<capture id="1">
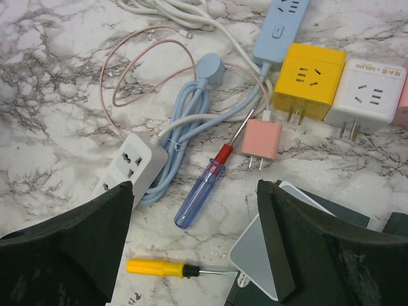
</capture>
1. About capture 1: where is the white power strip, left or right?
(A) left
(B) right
(A) left
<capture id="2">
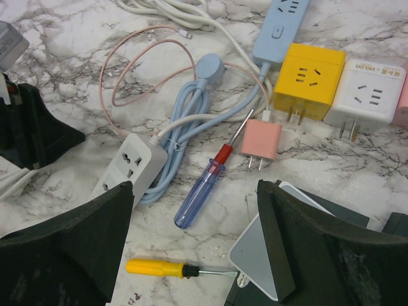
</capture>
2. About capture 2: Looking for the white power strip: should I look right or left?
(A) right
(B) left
(B) left
